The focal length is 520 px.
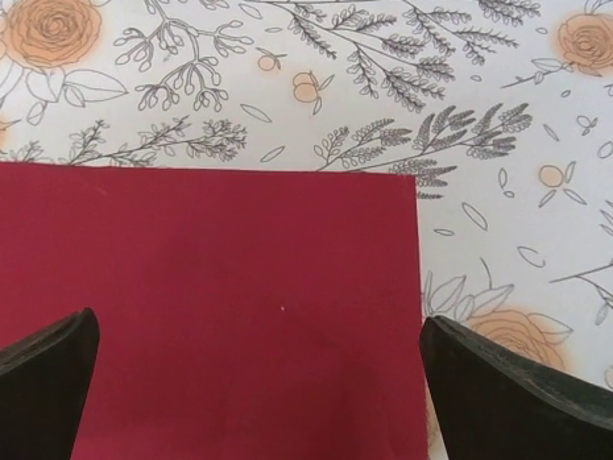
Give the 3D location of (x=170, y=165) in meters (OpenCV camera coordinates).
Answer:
(-0.052, -0.024, 0.194)

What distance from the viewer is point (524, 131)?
0.213 metres

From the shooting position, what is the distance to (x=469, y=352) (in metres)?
0.118

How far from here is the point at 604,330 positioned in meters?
0.190

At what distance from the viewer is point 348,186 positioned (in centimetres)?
19.8

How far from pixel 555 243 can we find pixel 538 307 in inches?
1.03

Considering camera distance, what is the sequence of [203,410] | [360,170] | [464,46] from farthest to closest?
[464,46] → [360,170] → [203,410]

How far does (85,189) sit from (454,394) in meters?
0.144

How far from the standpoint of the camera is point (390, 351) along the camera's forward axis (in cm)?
18.0

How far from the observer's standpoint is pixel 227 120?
0.202 metres

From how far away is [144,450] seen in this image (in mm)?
162

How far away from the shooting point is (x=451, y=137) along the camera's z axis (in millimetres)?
209

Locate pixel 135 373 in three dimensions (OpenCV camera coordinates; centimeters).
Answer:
(-5.8, 4.9, 17.0)

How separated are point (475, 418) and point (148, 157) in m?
0.144

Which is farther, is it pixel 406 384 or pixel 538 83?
pixel 538 83

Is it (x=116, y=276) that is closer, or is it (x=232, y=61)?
(x=116, y=276)

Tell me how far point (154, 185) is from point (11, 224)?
0.054m

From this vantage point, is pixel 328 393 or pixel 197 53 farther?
pixel 197 53

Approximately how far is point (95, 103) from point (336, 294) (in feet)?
0.391

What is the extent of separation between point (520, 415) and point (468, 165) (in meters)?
0.127

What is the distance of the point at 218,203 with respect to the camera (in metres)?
0.191

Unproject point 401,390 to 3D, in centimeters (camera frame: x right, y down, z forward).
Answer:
(3.2, 5.5, 17.7)

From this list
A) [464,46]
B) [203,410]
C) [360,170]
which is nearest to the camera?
[203,410]
